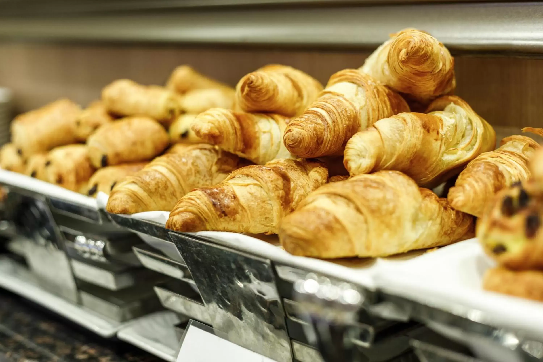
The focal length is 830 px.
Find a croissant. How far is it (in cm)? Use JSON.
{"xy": [372, 218], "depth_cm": 56.5}
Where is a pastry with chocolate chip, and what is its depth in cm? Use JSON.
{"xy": [111, 177], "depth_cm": 81.0}
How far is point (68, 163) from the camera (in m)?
0.852
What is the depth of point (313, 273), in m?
0.554
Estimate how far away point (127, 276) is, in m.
0.770
